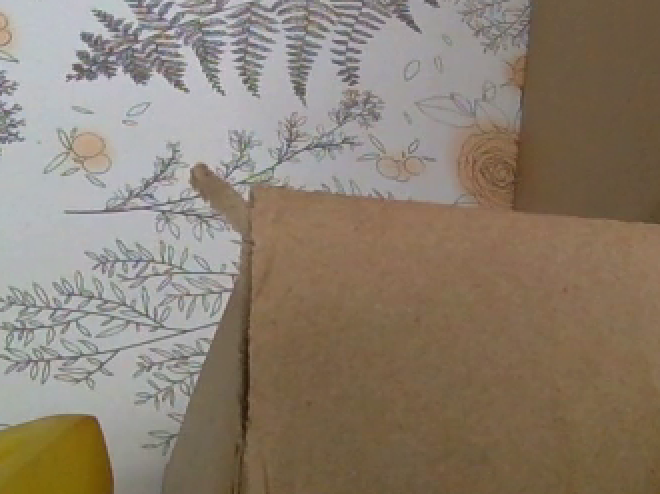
Can you tell how far the surface at (x=305, y=303) is from the camera?
A. 4.7 cm
B. 8.5 cm
C. 2.6 cm
D. 15.3 cm
B
Which of the surface at (x=337, y=391) and the surface at (x=197, y=57) is the camera farther from?
A. the surface at (x=197, y=57)
B. the surface at (x=337, y=391)
A
Can you tell how far the surface at (x=433, y=263) is from the camera?
A. 13.5 cm
B. 9.0 cm
C. 20.1 cm
D. 6.1 cm
B
The surface at (x=59, y=41) — depth?
A. 6.2 cm
B. 2.9 cm
C. 13.2 cm
D. 28.2 cm
D
Find the depth of the surface at (x=571, y=481).
A. 8.2 cm
B. 4.6 cm
A
Are the camera and the surface at (x=335, y=319) separated by more than 5 cm?
A. No
B. Yes
B
Tell me how far it is between the surface at (x=433, y=263) and the surface at (x=305, y=303).
1.6 cm
